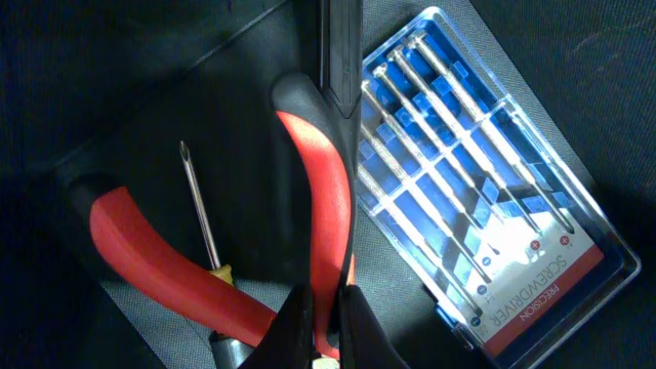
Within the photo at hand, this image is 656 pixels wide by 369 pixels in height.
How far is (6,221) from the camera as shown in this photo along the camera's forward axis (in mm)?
114

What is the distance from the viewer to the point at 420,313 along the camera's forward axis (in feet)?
0.451

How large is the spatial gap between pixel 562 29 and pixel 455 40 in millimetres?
35

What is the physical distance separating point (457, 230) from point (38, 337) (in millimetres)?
144

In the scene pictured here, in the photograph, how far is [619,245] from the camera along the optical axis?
0.439ft

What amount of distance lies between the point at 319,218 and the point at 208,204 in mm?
71

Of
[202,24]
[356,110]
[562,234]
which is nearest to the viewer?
[356,110]

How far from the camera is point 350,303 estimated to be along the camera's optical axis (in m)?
0.079

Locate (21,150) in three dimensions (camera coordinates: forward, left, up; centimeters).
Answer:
(10.8, 10.1, 1.1)

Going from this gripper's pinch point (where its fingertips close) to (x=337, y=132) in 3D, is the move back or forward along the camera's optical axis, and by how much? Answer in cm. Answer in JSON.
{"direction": "back", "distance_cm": 2.3}

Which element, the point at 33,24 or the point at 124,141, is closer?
the point at 33,24

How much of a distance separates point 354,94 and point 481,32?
0.326ft

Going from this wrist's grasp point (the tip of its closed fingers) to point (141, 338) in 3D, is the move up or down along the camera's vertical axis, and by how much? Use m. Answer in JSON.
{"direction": "down", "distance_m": 0.028}

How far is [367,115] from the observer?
0.129m

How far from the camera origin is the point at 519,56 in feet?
0.441

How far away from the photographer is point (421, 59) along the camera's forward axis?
133 millimetres

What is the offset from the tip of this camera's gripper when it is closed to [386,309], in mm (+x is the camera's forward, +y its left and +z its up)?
(42, -24, -18)

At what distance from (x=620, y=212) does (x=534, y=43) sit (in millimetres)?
81

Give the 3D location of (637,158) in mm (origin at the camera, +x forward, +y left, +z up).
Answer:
(117, -109, 9)

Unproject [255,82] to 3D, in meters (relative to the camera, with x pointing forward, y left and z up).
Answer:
(0.134, 0.030, 0.041)

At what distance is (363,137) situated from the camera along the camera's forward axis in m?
0.129

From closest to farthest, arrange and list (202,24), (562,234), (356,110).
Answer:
(356,110) → (202,24) → (562,234)

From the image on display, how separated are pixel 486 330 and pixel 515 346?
1.3 centimetres

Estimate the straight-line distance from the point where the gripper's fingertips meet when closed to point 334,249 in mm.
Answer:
24

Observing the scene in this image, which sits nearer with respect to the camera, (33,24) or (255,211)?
(33,24)

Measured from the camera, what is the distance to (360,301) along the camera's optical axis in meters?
0.080

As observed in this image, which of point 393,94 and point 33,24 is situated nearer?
point 33,24
